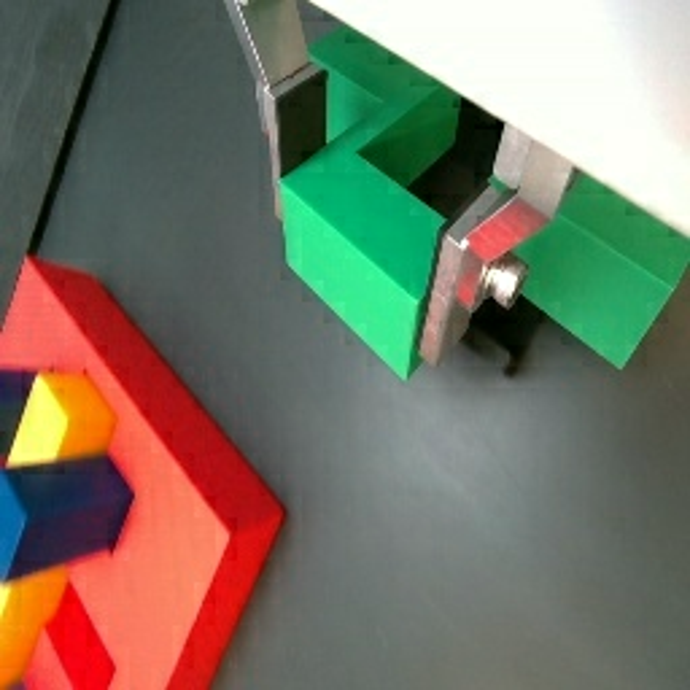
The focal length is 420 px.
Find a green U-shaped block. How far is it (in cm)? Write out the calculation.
Position in the image: (357, 235)
Endpoints: (280, 187), (437, 214)
Span in the image = √((437 − 280)² + (214 − 187)²) = 159 px
Real span ≈ 5.8 cm
Depth = focal length × real span ÷ span in the image = 420 × 5.8 ÷ 159 = 15.3 cm
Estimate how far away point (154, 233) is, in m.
0.323
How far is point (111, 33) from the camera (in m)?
0.364
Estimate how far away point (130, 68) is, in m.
0.350
